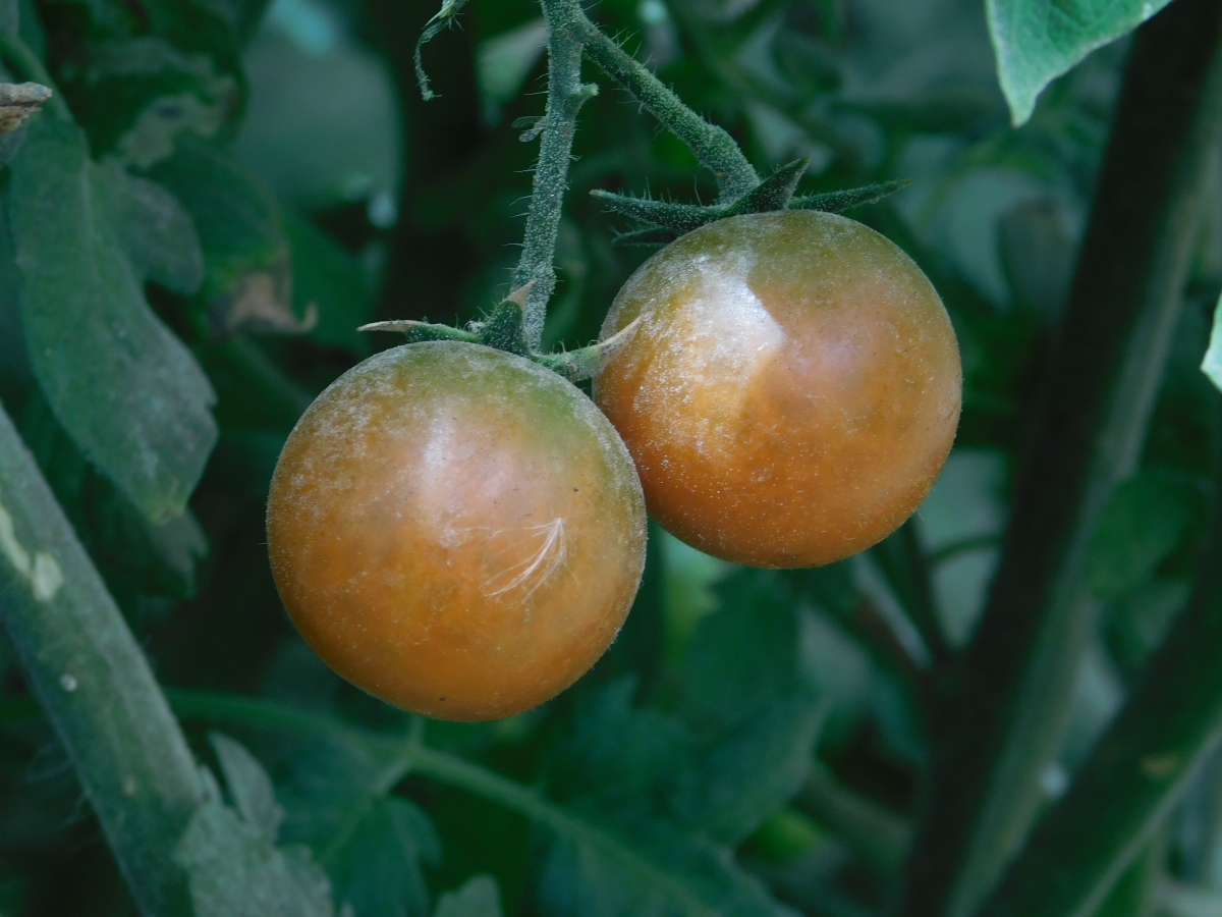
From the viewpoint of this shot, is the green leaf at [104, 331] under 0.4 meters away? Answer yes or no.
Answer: yes
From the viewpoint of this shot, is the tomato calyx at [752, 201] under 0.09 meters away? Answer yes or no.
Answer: no
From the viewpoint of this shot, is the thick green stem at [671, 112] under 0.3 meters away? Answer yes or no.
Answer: yes
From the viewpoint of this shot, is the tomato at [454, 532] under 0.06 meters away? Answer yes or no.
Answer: no
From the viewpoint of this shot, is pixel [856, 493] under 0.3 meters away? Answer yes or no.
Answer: yes
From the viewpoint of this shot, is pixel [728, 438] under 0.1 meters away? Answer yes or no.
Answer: no
